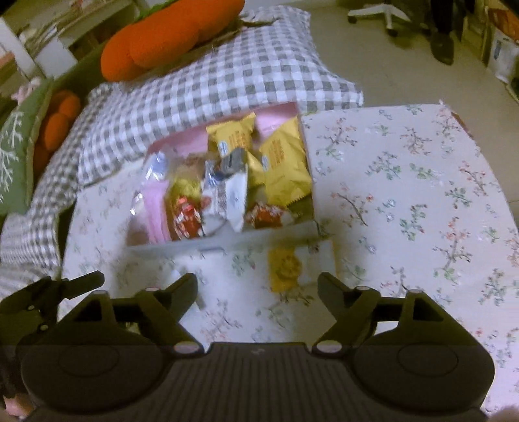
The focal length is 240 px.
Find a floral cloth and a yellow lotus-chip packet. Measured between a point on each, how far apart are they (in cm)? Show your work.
Floral cloth: pixel (411, 207), depth ~ 24.6 cm
Yellow lotus-chip packet: pixel (287, 176), depth ~ 25.0 cm
Offset across the image ~ 15.6 cm
Depth offset = 25.0 - 24.6 = 0.4 cm
Total distance = sqrt(offset across the image**2 + depth offset**2) = sqrt(15.6**2 + 0.4**2) = 15.6 cm
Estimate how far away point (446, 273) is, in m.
0.20
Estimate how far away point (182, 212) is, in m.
0.27
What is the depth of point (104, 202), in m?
0.41
